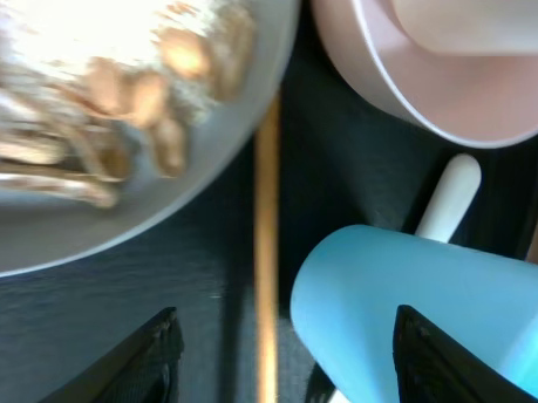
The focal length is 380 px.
1. Does the extended centerline of the gripper come within 1 in of the tray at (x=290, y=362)? Reply YES or NO.
NO
2. The wooden chopstick — how far ahead of the fingertips along the approach axis?
2.1 in
3. In this image, how far are the gripper's fingertips from the blue cup?
1.7 in
4. how far forward along the approach axis is the tray relative to the finger tips
2.0 in
5. Tell me the sideways distance I'd have to cover to line up with the wooden chopstick.
left by 0.4 in
